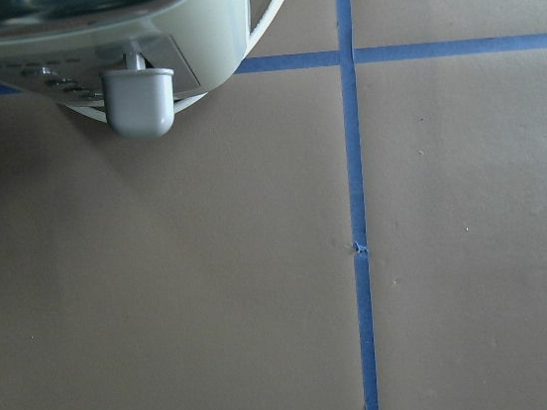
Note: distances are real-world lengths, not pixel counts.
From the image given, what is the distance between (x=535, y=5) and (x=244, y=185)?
0.24 metres

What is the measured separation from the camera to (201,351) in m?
0.33

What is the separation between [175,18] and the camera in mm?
156

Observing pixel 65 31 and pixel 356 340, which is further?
pixel 356 340

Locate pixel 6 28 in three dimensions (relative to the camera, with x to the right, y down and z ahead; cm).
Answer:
(-8.0, -5.3, 13.7)

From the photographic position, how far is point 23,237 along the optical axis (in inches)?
12.51

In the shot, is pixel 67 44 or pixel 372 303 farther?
pixel 372 303

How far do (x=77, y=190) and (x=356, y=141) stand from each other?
19.7cm

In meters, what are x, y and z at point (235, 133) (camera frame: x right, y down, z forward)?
(-0.026, -0.050, 0.320)

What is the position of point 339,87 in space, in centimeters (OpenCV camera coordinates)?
(4.5, -8.1, 32.1)

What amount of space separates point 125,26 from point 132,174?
181mm

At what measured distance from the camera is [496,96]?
327 millimetres

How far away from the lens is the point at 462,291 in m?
0.34

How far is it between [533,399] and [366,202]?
0.642 feet

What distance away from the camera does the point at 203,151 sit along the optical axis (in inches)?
12.59

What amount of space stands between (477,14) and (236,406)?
1.067 feet

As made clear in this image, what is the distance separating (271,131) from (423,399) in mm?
226

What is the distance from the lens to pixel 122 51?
0.574 ft

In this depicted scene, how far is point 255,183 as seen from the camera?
12.71 inches

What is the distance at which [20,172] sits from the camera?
31.5 cm
